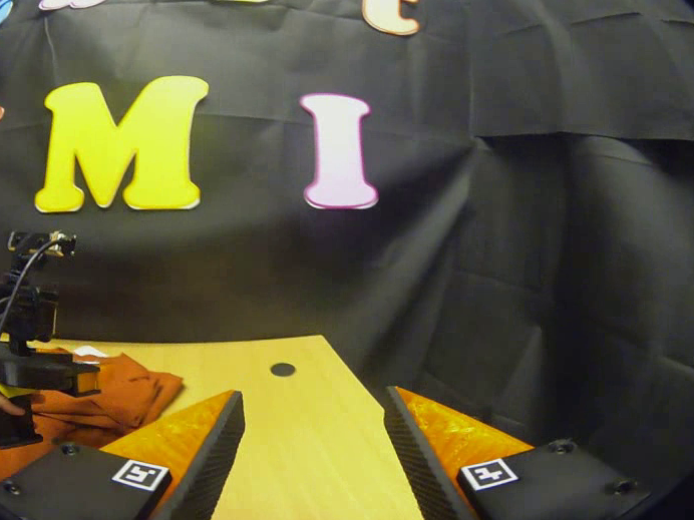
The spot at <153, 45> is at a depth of 442 mm.
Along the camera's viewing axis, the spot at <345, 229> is 730 mm out.
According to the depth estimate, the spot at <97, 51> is 378 mm from the camera.
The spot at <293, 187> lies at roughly 648 mm from the camera.
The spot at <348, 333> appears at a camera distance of 832 mm.
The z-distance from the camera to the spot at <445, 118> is 755 mm.
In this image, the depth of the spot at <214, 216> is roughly 587 mm.
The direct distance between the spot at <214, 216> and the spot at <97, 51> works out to 535 mm.
